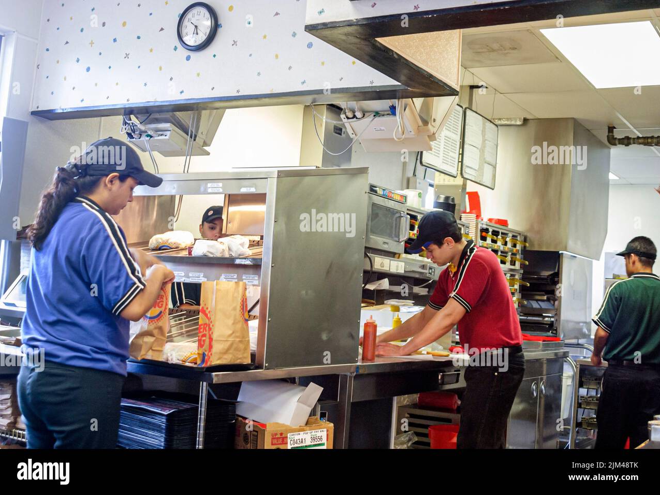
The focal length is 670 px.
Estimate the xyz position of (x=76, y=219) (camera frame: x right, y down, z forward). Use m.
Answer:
(-0.89, -0.10, 2.34)

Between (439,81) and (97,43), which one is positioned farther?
(97,43)

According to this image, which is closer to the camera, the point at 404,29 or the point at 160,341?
the point at 404,29

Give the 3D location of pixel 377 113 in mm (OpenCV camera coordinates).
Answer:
(258, -728, 3614)

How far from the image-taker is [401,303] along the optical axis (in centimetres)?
461

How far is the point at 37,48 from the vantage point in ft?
13.7

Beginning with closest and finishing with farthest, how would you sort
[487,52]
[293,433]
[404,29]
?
[404,29] → [293,433] → [487,52]

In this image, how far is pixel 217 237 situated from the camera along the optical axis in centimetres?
409

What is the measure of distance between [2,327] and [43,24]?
1937mm

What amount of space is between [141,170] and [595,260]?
24.2 feet

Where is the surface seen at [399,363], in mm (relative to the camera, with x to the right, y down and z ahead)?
(377, 626, 3593)

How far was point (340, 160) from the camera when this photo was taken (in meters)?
5.75

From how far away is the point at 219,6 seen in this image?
3.53 meters

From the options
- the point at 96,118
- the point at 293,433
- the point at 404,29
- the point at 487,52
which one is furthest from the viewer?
the point at 487,52

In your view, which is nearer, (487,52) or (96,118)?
(96,118)

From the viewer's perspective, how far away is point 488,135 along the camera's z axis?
6502 mm

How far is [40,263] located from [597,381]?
4492mm

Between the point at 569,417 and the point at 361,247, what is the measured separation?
13.5 feet

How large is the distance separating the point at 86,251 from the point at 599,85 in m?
5.55

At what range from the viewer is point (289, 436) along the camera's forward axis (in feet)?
9.10

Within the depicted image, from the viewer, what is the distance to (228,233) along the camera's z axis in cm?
368

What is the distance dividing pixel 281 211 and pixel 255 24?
111cm

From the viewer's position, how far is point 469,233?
6.21 m
